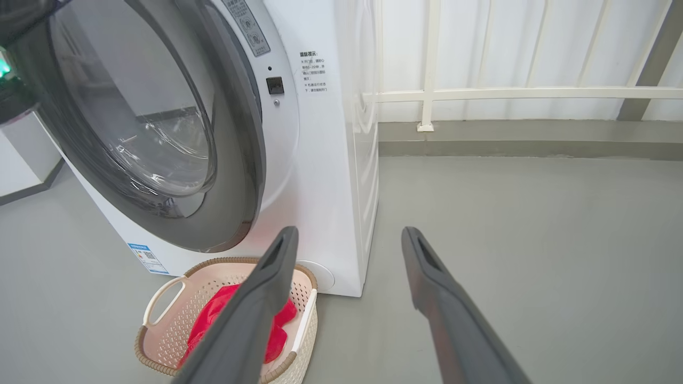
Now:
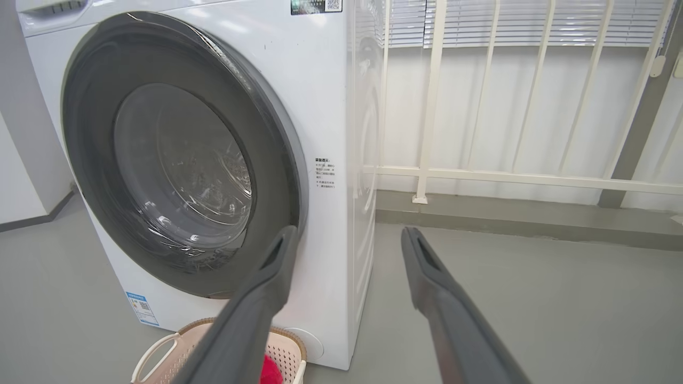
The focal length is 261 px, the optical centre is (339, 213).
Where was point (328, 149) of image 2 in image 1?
[314, 38]
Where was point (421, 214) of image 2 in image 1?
[428, 142]
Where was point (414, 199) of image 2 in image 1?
[419, 127]
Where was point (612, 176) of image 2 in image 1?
[637, 83]
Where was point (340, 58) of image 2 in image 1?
out of view
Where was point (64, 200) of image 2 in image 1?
[56, 167]
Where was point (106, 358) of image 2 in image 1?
[122, 308]
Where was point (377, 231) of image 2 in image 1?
[381, 163]
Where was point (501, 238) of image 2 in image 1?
[513, 161]
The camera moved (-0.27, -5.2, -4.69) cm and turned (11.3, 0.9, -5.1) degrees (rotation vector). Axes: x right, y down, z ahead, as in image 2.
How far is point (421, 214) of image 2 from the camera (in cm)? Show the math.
In image 1: (428, 142)
Lens distortion: small
Without the rotation = (428, 142) rotated by (-11.3, -0.9, 5.1) degrees = (424, 203)
Disparity in y = 203 − 214 = -11 px
Pixels from centre = 203 − 213 = -10 px
Depth = (focal length × move down − pixels from centre × move ahead) / disparity = (261 × (-5.2) − (-10) × (-4.69)) / (-11) = (-1357.2 − 46.9) / (-11) = -1404.1 / (-11) = 127.6 cm
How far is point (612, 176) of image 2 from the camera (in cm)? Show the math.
In image 1: (637, 83)
Lens distortion: too large to triangulate
Estimated depth ≈ 118.6 cm
